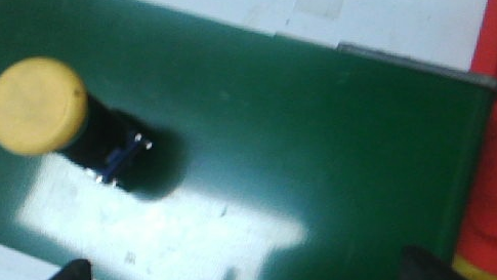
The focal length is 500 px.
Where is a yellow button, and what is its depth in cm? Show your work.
Position in the image: (37, 98)
Endpoints: (36, 57), (36, 154)
Span in the image = 154 - 57 = 97 px
Physical span: about 3.5 cm
Distance = focal length * physical span / span in the image = 500 * 3.5 / 97 = 18.0 cm
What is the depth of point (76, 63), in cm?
26.5
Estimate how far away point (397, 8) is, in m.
0.324
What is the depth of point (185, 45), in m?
0.260
